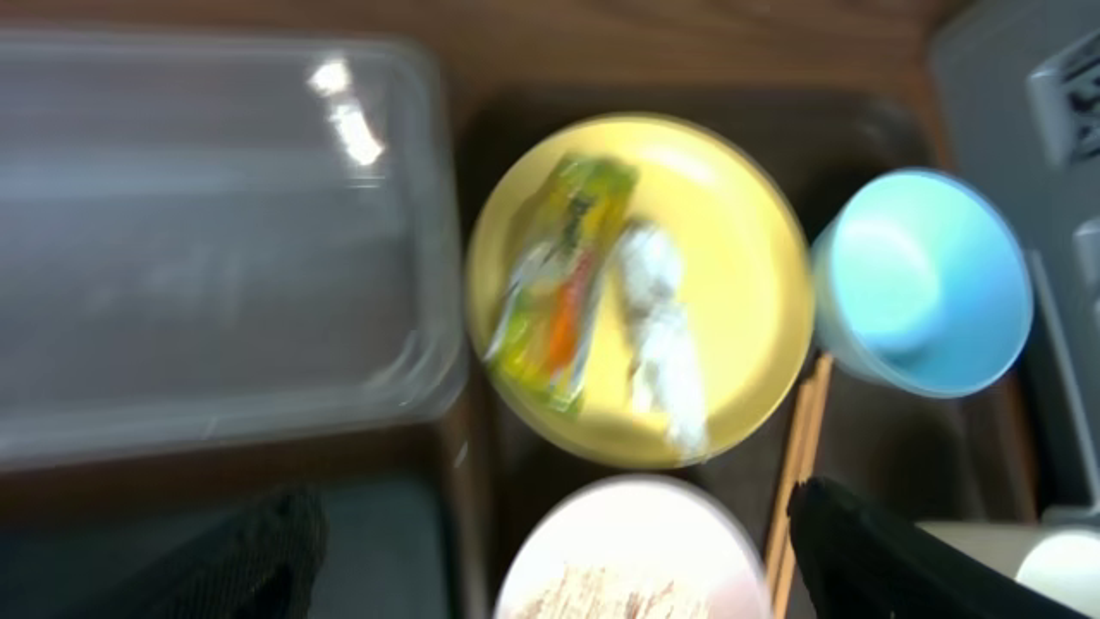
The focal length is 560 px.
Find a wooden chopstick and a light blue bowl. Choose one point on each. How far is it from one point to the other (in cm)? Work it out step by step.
Wooden chopstick: pixel (800, 456), depth ≈ 30.2 cm
Light blue bowl: pixel (922, 286), depth ≈ 33.2 cm
Difference across the image ≈ 12.8 cm
Depth difference = 33.2 - 30.2 = 3.0 cm
Distance = sqrt(difference across the image^2 + depth difference^2) = sqrt(12.8^2 + 3.0^2) = 13.1 cm
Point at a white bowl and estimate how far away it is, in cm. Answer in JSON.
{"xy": [636, 521], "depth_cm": 26.9}
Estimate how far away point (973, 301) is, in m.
0.311
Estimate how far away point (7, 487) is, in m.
0.241
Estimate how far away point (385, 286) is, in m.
0.284
